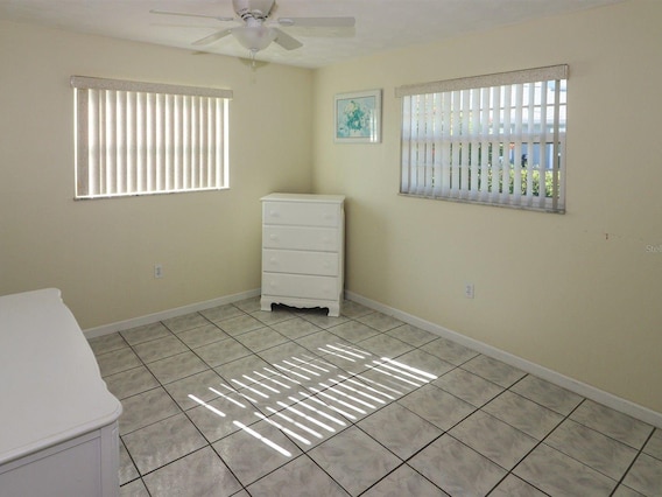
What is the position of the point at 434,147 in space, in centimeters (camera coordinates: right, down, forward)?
(84, -82, 375)

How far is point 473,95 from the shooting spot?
3.42m

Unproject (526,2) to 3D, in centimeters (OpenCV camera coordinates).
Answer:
(113, -142, 269)

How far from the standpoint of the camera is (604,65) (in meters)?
2.72

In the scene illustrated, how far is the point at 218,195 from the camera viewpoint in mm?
4305

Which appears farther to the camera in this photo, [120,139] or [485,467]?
[120,139]

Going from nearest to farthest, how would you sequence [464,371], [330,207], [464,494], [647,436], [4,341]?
[4,341], [464,494], [647,436], [464,371], [330,207]

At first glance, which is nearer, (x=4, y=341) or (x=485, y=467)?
(x=4, y=341)

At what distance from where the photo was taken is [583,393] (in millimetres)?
2971

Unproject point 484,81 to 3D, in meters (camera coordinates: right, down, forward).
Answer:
(1.09, -1.20, 3.30)

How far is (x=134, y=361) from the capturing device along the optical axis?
3.27 meters

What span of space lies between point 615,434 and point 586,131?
1.76m

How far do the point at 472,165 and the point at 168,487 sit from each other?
2871 millimetres

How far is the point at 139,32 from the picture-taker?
130 inches

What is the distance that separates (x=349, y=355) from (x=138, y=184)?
2.24 meters

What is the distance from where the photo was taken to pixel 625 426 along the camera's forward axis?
266 cm

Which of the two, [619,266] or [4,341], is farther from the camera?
[619,266]

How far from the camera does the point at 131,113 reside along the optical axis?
3.68 meters

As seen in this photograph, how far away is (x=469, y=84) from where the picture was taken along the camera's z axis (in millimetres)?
3398

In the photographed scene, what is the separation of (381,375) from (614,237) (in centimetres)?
168

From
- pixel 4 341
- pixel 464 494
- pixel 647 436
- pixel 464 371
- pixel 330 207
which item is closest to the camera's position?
pixel 4 341

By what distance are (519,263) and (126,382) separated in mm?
2798

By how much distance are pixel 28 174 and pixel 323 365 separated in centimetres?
253
